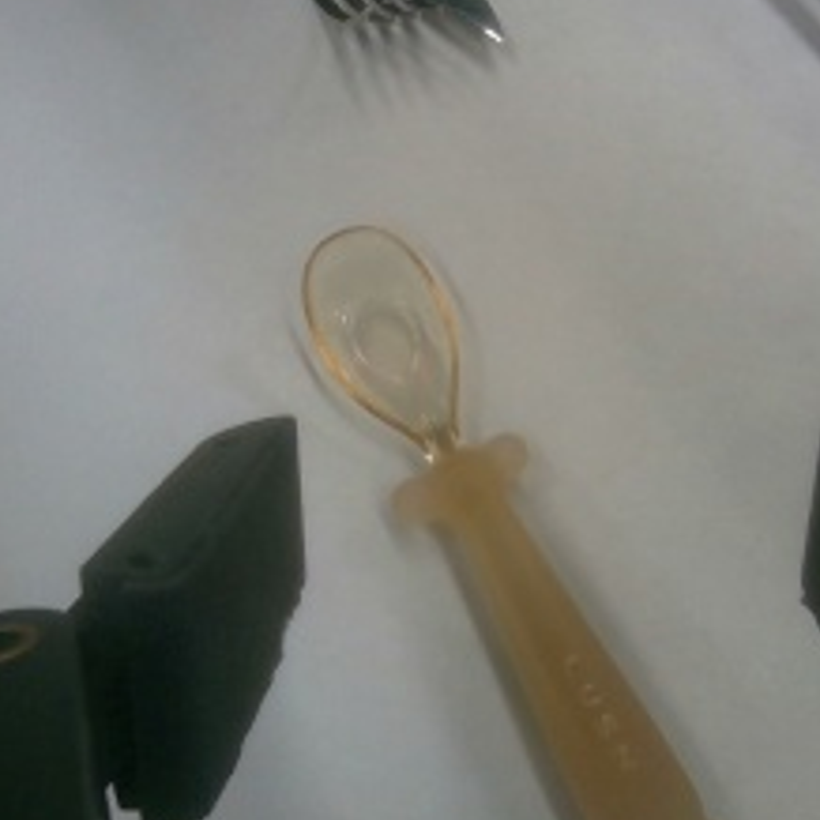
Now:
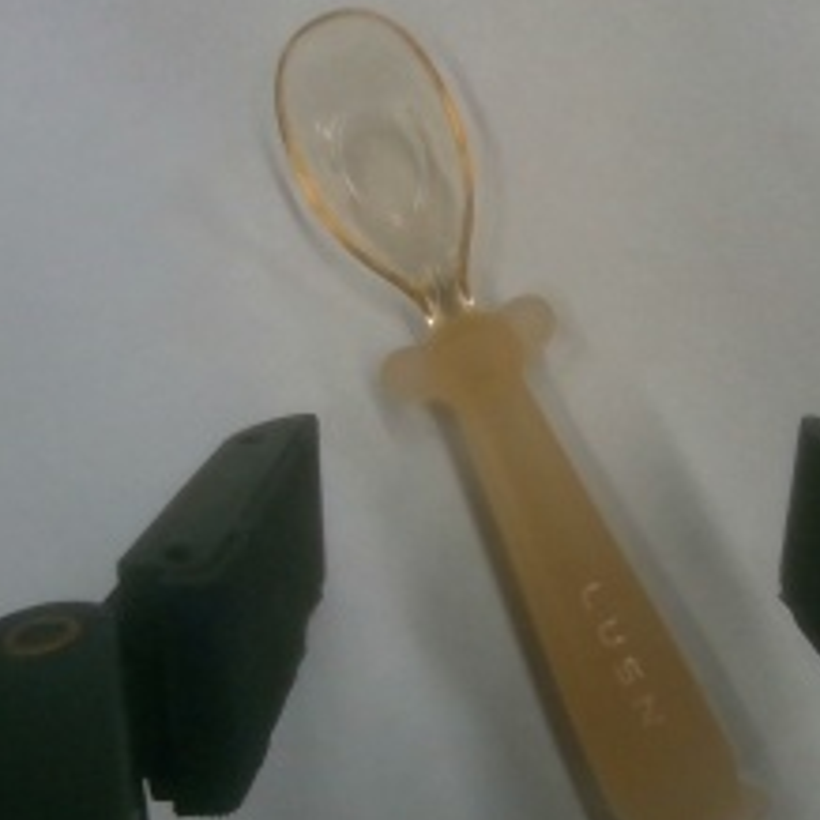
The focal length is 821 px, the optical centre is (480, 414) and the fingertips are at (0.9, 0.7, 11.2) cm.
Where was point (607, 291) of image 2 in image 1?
[570, 428]
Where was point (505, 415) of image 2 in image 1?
[494, 528]
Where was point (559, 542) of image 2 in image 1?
[541, 625]
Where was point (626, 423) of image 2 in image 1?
[594, 533]
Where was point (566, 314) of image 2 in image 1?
[537, 449]
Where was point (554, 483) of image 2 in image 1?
[535, 578]
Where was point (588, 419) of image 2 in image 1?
[562, 530]
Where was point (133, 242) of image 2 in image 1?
[184, 406]
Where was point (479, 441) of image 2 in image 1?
[472, 552]
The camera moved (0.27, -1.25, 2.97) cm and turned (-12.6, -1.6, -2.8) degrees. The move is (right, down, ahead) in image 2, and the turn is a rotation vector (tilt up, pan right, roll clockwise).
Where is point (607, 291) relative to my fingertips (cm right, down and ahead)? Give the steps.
Same point in image 1: (570, 428)
Lens distortion: small
With the camera's turn undone = (570, 428) rotated by (12.6, 1.6, 2.8) degrees = (599, 250)
Disparity in y = 250 - 291 = -41 px
Pixels from centre = 250 - 414 = -164 px
Depth = (focal length * move down - pixels from centre * move ahead) / disparity = (821 * (-1.25) - (-164) * 2.97) / (-41) = (-1026.25 - (-487.08)) / (-41) = -539.17 / (-41) = 13.2 cm
Right of the camera = (x - centre x) * depth / focal length = (607 - 480) * 13.2 / 821 = 2.0 cm
Down from the camera = (y - centre y) * depth / focal length = (291 - 414) * 13.2 / 821 = -2.0 cm
From the fingertips = (right, down, depth) - fingertips = (2.0, -2.0, 13.2) - (0.9, 0.7, 11.2) = (1.1, -2.7, 2.0) cm
Would the fingertips close on that exact spot? no
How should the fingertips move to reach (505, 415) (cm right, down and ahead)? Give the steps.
Same point in image 1: (494, 528)
Lens distortion: small
With the camera's turn undone = (494, 528) rotated by (12.6, 1.6, 2.8) degrees = (516, 348)
Disparity in y = 348 - 415 = -67 px
Pixels from centre = 348 - 414 = -66 px
Depth = (focal length * move down - pixels from centre * move ahead) / disparity = (821 * (-1.25) - (-66) * 2.97) / (-67) = (-1026.25 - (-196.02)) / (-67) = -830.23 / (-67) = 12.4 cm
Right of the camera = (x - centre x) * depth / focal length = (505 - 480) * 12.4 / 821 = 0.4 cm
Down from the camera = (y - centre y) * depth / focal length = (415 - 414) * 12.4 / 821 = 0.0 cm
From the fingertips = (right, down, depth) - fingertips = (0.4, 0.0, 12.4) - (0.9, 0.7, 11.2) = (-0.5, -0.7, 1.2) cm
Would the fingertips close on that exact spot? maybe
